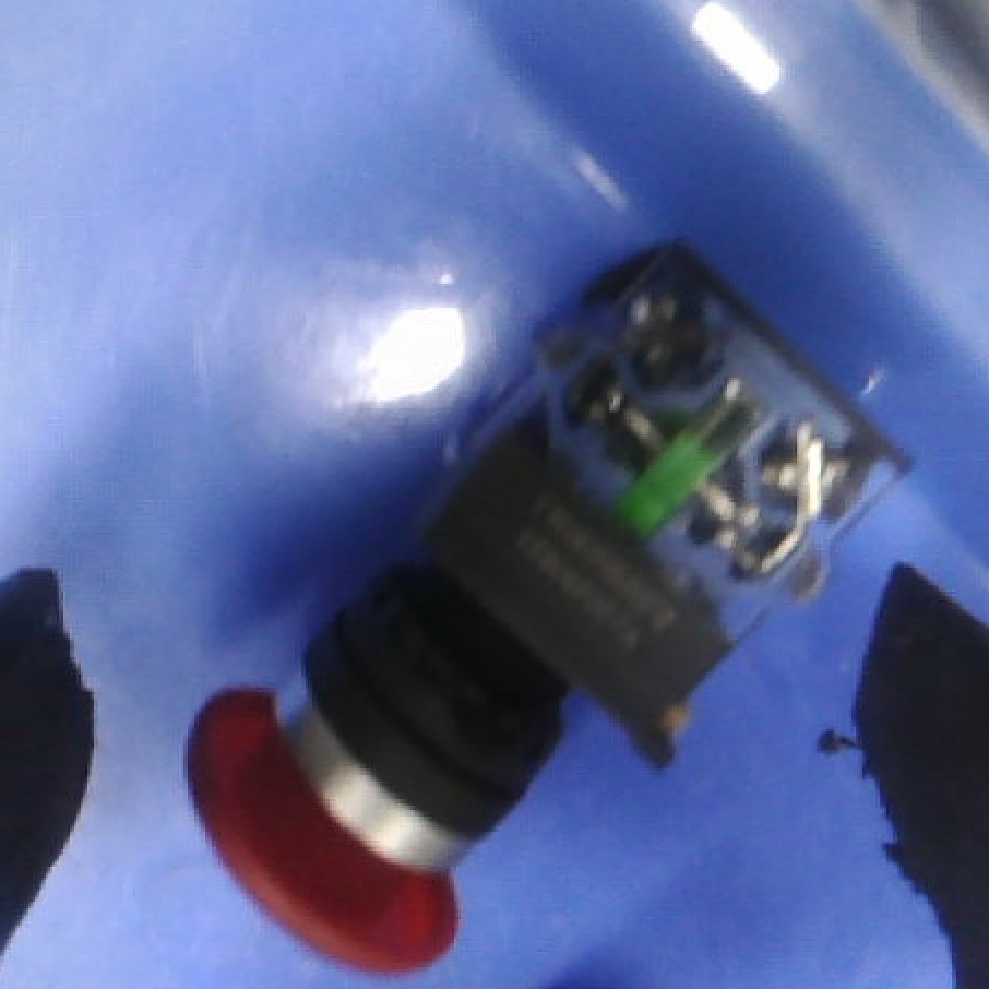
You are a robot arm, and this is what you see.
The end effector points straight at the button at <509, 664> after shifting 3 mm right and 12 mm up.
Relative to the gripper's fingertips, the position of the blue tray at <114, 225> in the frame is higher.
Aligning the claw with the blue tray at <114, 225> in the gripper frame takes 42 mm left and 49 mm up.
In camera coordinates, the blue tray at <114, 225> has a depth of 126 mm.
